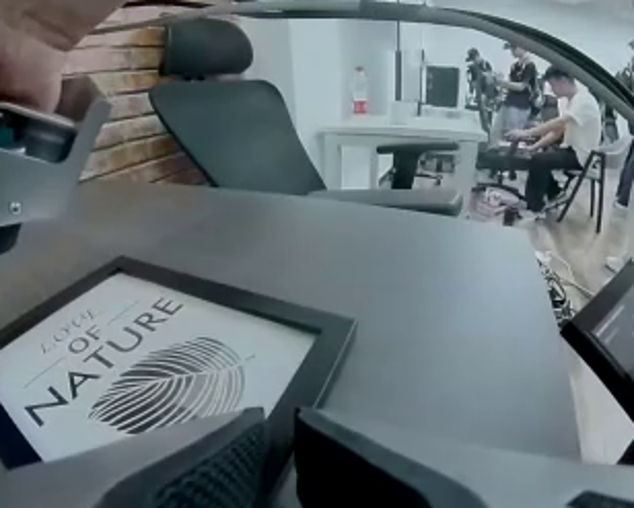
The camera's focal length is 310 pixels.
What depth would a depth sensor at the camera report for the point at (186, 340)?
15.8 cm from the camera.
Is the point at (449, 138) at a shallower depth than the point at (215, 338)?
no
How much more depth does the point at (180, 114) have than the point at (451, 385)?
The point at (180, 114) is farther by 48.5 cm.
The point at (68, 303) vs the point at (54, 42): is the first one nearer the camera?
no
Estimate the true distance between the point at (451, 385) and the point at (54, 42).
Looks like 22.8 cm.
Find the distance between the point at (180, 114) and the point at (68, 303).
Roughly 58.0 cm in a straight line.
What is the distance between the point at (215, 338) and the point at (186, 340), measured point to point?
They're about 1.6 cm apart.
